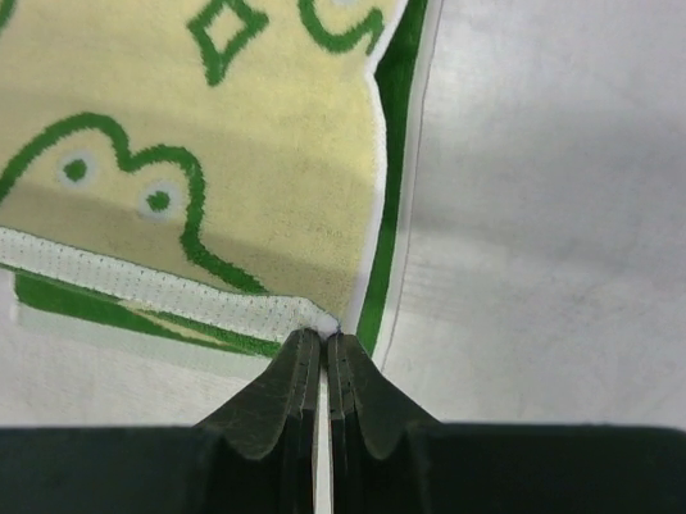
viewer distance to the point at column 296, row 155 (meters) ... 0.215
the point at column 192, row 196 range from camera (meters) ... 0.222
the point at column 209, row 363 camera distance (meters) ... 0.285
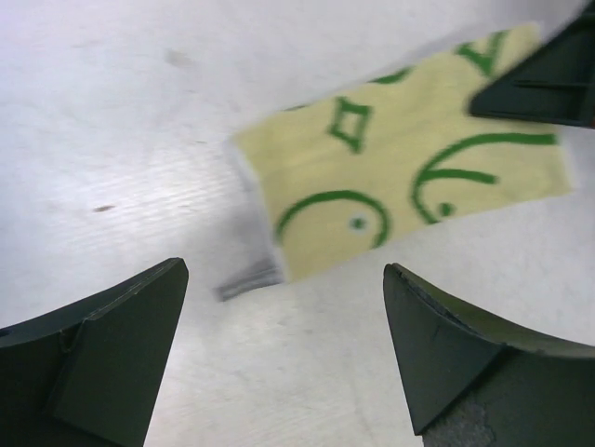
viewer distance to the point at column 414, row 197 (meters) ... 0.311
the point at column 346, row 121 range from camera (meters) ... 0.301
the point at column 385, row 22 camera distance (meters) ... 0.311
